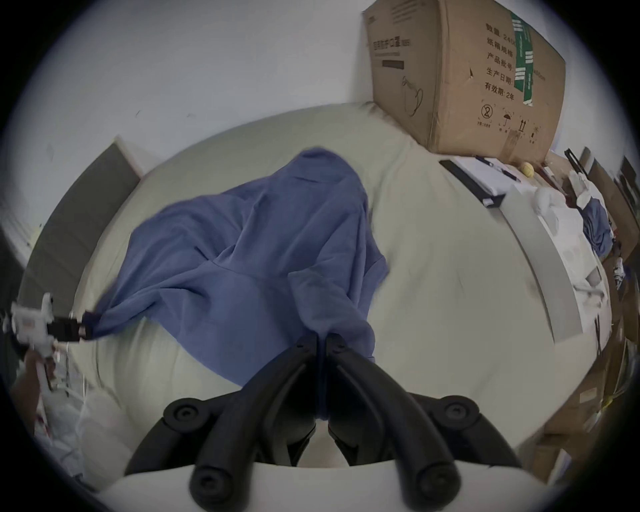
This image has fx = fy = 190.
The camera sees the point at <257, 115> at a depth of 0.74 m.
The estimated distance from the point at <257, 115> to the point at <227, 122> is 0.17 m.
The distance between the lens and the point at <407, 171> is 0.33 m.
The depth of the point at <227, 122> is 0.75 m.
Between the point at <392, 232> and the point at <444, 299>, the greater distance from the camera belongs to the point at <392, 232>.
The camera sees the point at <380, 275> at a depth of 0.22 m.
